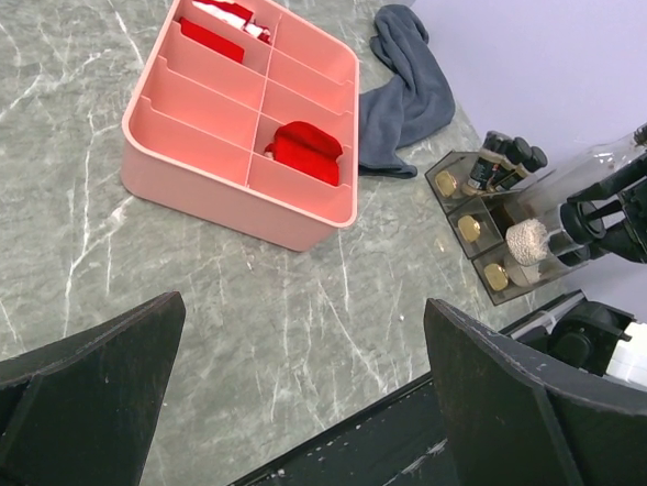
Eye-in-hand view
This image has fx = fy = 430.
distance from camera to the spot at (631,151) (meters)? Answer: 0.618 meters or so.
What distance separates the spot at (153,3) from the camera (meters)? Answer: The depth is 0.559 meters.
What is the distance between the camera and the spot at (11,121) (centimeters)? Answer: About 39.4 centimeters.
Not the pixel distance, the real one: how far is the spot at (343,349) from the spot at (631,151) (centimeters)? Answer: Straight line: 50.9 centimeters.
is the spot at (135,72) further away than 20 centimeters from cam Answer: yes
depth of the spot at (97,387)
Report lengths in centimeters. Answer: 9.2 centimeters from the camera.
